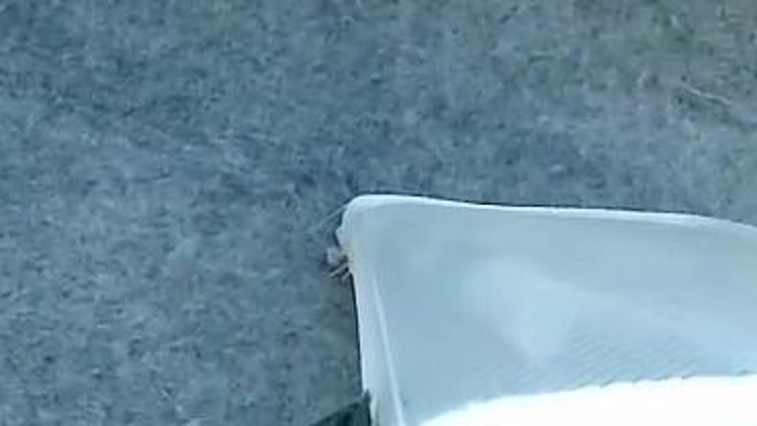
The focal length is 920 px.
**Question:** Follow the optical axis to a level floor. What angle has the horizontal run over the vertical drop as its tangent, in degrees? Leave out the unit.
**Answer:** 13

